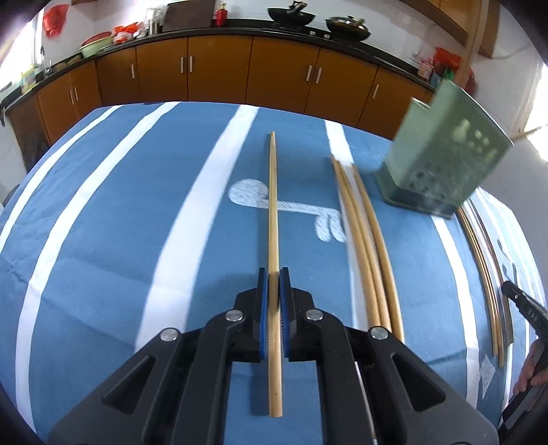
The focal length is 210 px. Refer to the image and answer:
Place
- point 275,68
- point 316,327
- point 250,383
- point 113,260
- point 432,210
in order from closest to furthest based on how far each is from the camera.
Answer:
point 316,327
point 250,383
point 113,260
point 432,210
point 275,68

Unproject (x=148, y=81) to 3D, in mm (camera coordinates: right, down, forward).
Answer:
(-831, -940, 971)

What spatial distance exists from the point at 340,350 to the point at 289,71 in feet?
4.371

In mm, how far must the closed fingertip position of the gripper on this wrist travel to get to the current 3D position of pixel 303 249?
34

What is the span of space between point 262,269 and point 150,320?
0.077 metres

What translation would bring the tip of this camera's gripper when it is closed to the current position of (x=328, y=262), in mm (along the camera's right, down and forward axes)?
(40, -7, 17)

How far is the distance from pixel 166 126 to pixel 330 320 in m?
0.279

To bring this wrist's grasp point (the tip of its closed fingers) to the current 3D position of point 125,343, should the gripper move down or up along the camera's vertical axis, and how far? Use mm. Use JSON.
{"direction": "down", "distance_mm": 38}

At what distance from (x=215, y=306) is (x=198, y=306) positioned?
0.011 m

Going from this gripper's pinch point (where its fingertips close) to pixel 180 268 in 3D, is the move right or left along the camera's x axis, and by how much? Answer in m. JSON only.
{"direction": "left", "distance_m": 0.060}

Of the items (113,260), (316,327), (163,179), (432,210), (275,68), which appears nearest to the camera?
(316,327)

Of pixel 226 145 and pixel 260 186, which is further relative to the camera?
pixel 226 145

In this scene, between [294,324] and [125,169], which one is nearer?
[294,324]

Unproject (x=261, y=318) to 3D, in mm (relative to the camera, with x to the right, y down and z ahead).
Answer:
(-4, 36, 73)

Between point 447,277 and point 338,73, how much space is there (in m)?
1.285

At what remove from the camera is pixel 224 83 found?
3.474ft

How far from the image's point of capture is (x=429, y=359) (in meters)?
0.103

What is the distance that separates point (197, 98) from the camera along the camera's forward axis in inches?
44.28

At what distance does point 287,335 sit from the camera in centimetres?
6.8

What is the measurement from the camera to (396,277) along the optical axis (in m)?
0.147

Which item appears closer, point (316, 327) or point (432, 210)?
point (316, 327)

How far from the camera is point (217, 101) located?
1.156 m

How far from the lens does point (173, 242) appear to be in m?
0.137

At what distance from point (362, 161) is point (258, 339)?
0.812 feet

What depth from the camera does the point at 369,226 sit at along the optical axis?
177 millimetres

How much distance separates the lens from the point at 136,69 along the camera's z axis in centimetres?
87.6

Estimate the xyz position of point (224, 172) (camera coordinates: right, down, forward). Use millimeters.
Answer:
(-45, -48, 189)
